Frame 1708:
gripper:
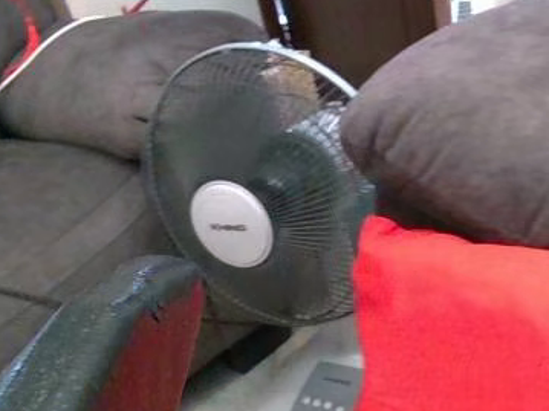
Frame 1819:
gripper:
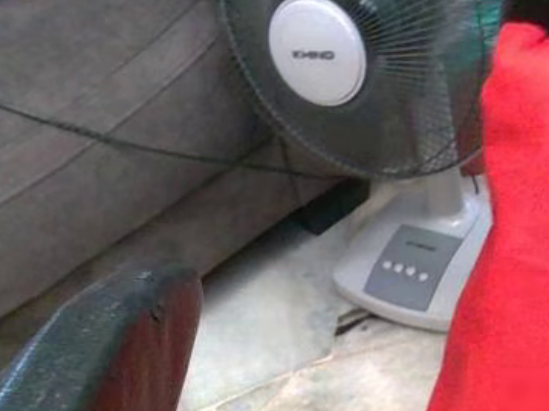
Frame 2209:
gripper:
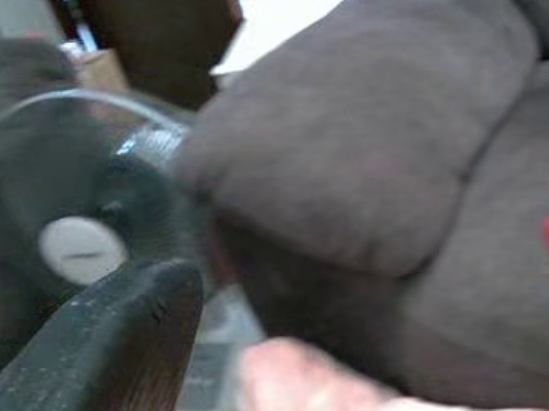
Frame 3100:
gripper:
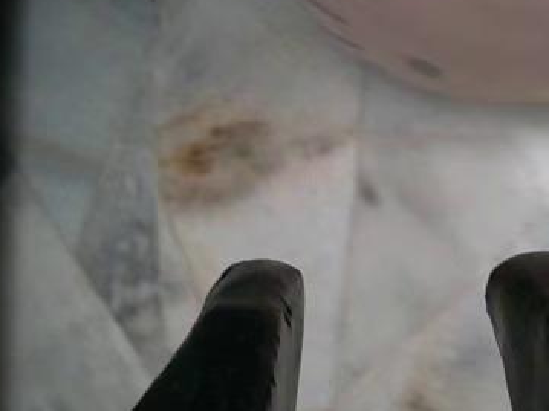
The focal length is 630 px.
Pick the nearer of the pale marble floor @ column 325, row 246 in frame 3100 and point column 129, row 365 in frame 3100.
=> The pale marble floor @ column 325, row 246 in frame 3100.
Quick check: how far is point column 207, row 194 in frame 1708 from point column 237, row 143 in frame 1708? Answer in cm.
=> 6.6 centimetres.
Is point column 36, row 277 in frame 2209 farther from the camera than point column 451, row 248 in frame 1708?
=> Yes.
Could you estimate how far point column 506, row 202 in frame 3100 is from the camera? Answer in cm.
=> 60.4 centimetres.
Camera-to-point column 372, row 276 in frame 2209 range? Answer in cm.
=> 58.1 centimetres.
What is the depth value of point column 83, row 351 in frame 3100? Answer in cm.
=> 86.2 centimetres.
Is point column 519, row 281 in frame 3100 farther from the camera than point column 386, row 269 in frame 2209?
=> No.
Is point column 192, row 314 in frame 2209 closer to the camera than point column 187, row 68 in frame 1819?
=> Yes.
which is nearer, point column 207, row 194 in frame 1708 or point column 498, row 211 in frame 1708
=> Point column 498, row 211 in frame 1708.
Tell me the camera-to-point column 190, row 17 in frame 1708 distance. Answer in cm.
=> 91.3 centimetres.
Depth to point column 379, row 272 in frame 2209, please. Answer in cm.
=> 55.9 centimetres.
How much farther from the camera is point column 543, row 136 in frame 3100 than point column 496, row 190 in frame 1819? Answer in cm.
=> 27.8 centimetres.
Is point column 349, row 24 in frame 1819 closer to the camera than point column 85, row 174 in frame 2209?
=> Yes.
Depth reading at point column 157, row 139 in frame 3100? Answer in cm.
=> 79.3 centimetres.
